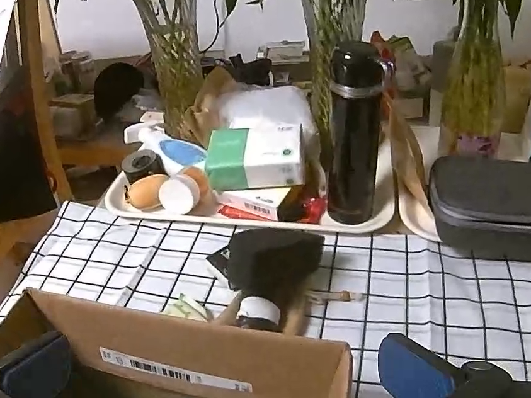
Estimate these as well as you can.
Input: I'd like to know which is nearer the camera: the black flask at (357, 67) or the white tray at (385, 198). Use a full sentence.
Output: Checking the black flask at (357, 67) against the white tray at (385, 198), the one with less depth is the black flask.
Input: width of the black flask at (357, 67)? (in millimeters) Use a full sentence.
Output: A grasp on the black flask at (357, 67) requires a jaw opening of about 59 millimeters.
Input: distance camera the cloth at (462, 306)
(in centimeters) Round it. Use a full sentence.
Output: Measured from the camera, the cloth at (462, 306) is 49 centimeters away.
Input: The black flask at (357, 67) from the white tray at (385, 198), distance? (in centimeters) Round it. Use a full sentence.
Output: The distance from the black flask at (357, 67) to the white tray at (385, 198) is 22 centimeters.
